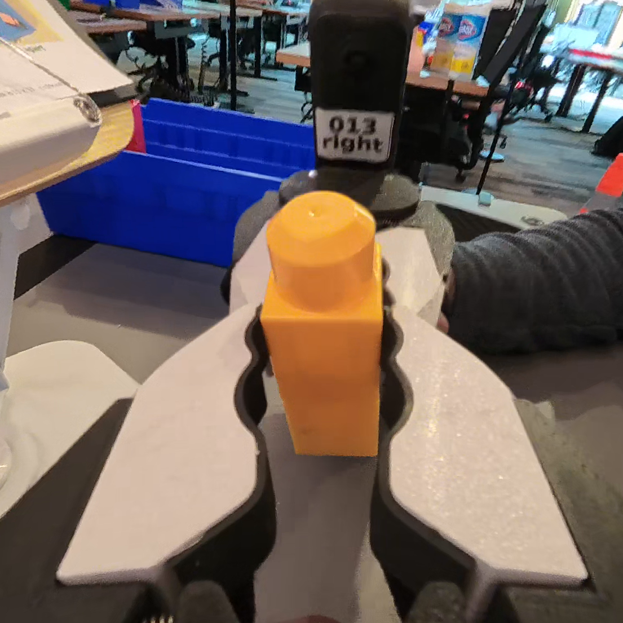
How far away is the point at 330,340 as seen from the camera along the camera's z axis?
118 mm

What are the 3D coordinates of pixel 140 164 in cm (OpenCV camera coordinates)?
(-14.9, -12.4, 41.6)

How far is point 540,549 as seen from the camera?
61 millimetres

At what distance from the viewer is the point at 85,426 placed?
280 millimetres

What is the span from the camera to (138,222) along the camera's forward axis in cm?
45.6

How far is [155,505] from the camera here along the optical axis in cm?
6.9

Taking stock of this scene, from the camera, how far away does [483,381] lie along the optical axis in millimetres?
95

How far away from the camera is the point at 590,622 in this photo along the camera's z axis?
0.052 m

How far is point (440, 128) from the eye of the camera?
2104 millimetres

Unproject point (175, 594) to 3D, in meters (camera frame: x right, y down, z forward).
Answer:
(-0.019, 0.040, 0.060)

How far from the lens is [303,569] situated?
221 mm
